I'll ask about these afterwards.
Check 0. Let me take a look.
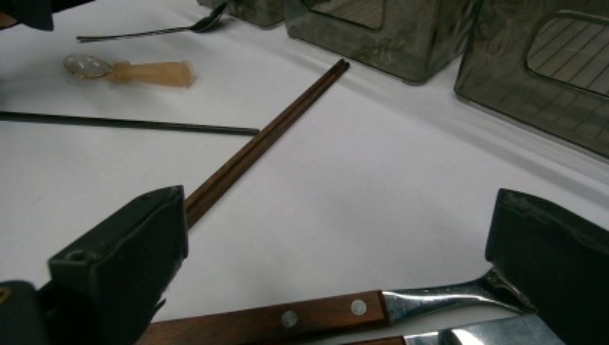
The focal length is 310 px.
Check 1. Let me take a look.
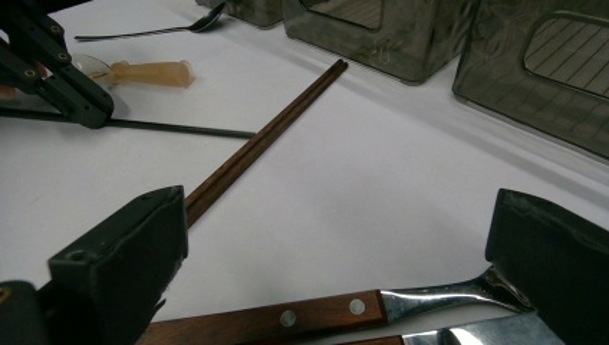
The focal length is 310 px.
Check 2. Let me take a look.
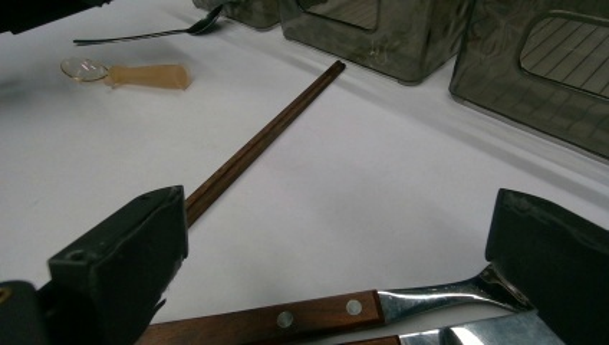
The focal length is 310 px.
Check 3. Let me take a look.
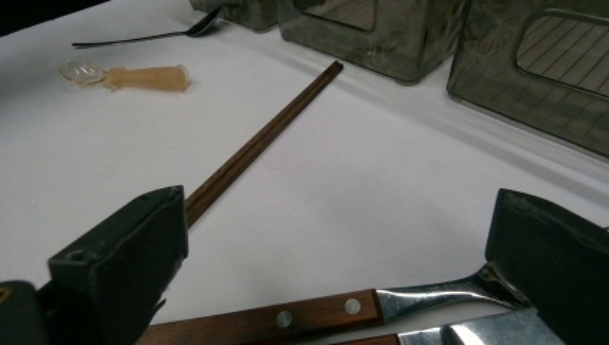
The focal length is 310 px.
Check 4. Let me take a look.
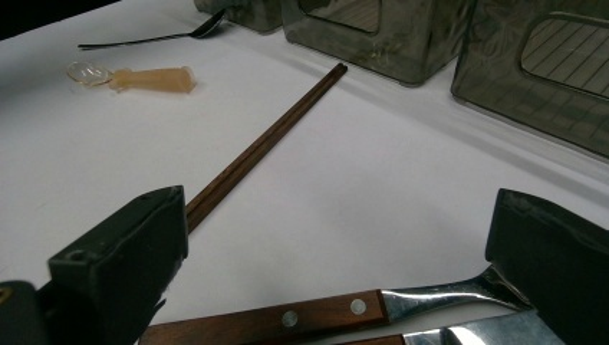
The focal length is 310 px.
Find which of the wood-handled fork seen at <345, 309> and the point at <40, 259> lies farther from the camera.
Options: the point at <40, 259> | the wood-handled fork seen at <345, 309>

the point at <40, 259>

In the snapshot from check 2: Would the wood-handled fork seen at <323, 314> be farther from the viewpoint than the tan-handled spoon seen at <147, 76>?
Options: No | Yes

No

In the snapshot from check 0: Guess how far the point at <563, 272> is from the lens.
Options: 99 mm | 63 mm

63 mm

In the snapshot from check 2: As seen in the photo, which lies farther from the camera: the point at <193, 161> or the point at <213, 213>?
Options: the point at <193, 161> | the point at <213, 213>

the point at <193, 161>

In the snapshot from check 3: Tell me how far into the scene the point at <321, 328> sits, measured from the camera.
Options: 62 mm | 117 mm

117 mm

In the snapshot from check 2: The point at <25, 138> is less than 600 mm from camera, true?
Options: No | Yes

Yes

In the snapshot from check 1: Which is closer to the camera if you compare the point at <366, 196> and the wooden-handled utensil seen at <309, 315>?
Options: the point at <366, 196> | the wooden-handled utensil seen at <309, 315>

the wooden-handled utensil seen at <309, 315>

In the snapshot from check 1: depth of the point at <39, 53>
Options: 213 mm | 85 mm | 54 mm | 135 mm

213 mm

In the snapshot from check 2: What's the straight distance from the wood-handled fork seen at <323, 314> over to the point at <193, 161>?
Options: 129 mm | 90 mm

129 mm

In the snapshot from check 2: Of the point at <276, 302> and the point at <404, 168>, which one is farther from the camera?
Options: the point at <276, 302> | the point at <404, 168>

the point at <404, 168>

